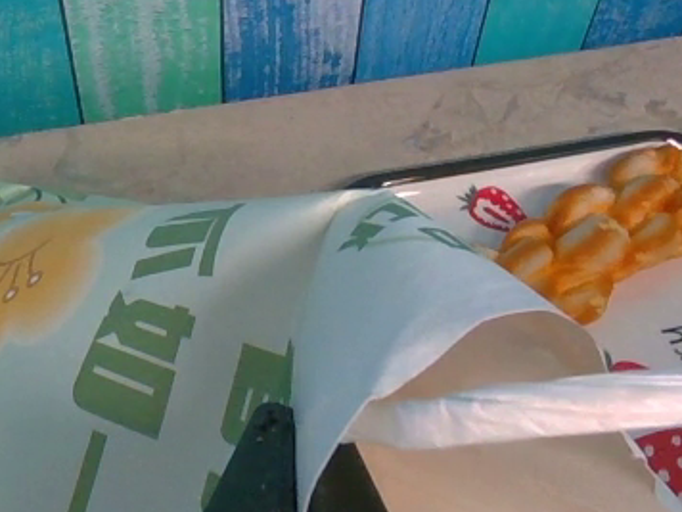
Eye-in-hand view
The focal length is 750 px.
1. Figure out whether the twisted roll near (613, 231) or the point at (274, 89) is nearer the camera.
the twisted roll near (613, 231)
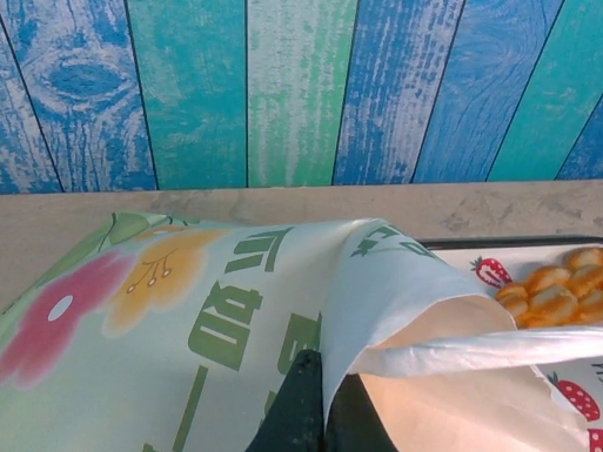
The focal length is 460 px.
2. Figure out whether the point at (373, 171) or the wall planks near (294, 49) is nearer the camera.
the wall planks near (294, 49)
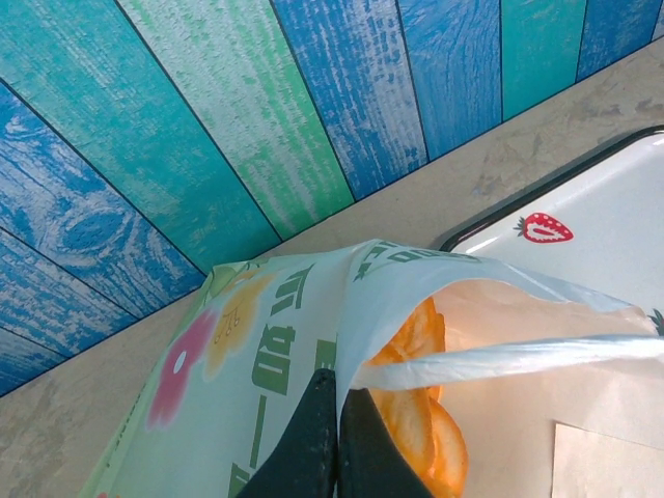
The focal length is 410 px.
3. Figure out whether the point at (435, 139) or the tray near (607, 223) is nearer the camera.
the tray near (607, 223)
